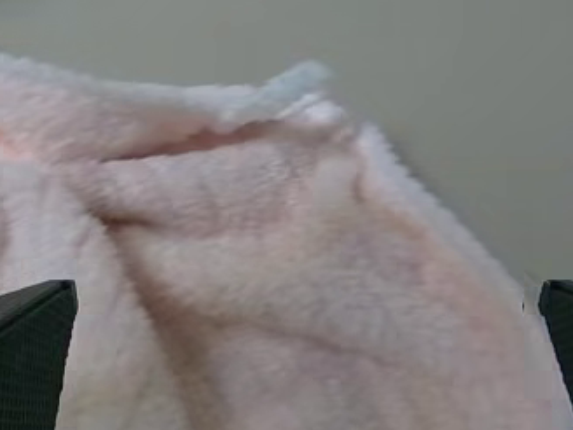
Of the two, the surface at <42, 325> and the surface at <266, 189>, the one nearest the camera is the surface at <42, 325>.
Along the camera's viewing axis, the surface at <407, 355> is eight inches out.
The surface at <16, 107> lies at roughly eight inches from the camera.
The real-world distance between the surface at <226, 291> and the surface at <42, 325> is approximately four inches.
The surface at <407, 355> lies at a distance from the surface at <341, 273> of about one inch.
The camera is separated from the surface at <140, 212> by eight inches.
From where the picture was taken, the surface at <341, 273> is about eight inches away.
